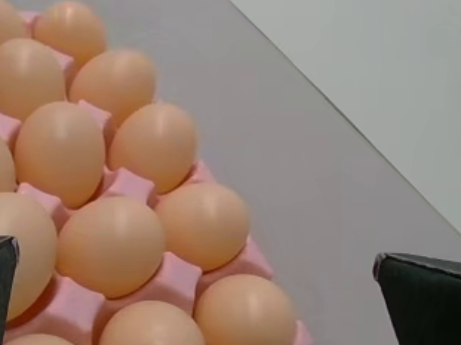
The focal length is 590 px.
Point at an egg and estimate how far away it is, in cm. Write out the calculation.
Position in the image: (113, 239)
Opposite edges: (67, 221), (157, 266)
Size in pixels = sqrt((157 - 67)^2 + (266 - 221)^2) = 101 px
Actual size: about 3.9 cm
Distance from the camera = focal length * actual size / size in pixels = 590 * 3.9 / 101 = 22.8 cm
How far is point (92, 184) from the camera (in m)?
0.255
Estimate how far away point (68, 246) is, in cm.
22.4
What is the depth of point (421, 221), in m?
0.356
